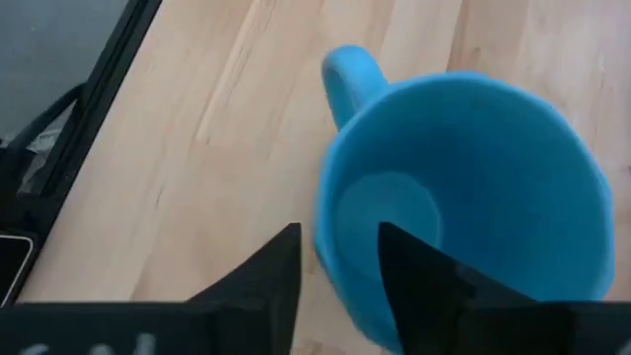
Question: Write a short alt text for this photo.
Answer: Blue mug between dark gripper fingers

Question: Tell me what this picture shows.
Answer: A blue mug is on a pale wooden surface, with the dark fingers of a gripper in front of it.

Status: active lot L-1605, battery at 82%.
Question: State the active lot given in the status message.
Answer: The active lot is L-1605.

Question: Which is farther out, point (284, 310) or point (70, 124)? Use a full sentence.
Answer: From the camera's viewpoint, the farther of point (284, 310) and point (70, 124) is point (70, 124).

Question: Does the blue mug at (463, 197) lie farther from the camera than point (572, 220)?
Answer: Yes

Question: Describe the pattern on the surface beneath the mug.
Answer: Pale wood grain

